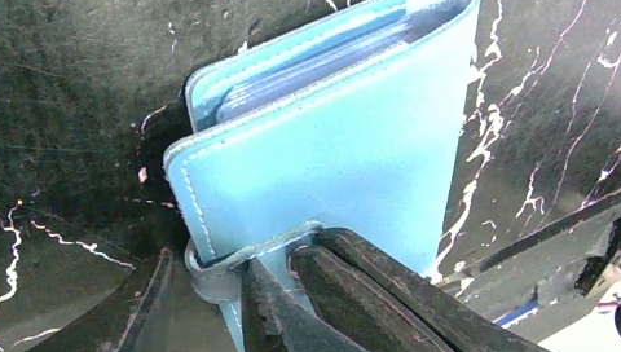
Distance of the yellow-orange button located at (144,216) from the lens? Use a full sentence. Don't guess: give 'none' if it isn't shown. none
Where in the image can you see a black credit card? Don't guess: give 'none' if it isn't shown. none
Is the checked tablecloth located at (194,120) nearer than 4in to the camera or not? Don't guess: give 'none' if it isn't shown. none
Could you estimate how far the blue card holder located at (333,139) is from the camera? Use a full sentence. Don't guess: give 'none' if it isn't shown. In camera coordinates, the blue card holder located at (333,139) has a depth of 5.2in.
